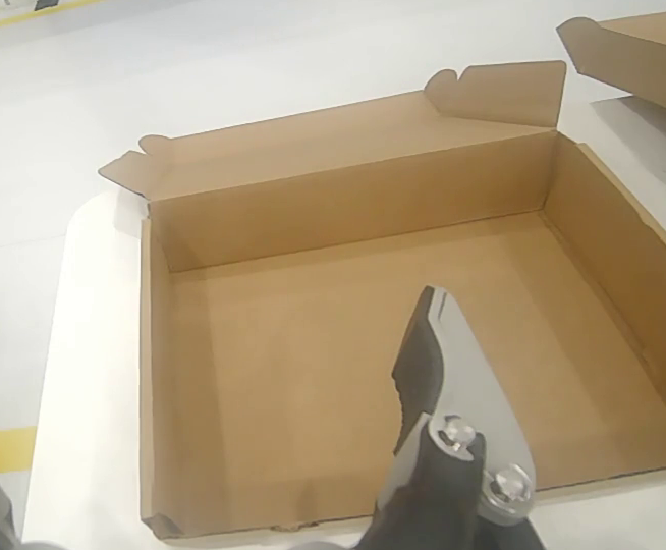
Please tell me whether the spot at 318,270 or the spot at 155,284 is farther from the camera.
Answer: The spot at 318,270.
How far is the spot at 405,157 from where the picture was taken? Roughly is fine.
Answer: Roughly 390 mm.
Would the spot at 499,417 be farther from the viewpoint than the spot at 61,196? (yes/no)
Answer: No.
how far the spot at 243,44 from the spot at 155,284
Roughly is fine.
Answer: Roughly 2016 mm.
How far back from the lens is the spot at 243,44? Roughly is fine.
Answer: Roughly 2057 mm.
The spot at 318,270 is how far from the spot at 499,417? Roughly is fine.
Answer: Roughly 306 mm.
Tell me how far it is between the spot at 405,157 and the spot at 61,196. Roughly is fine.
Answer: Roughly 1488 mm.
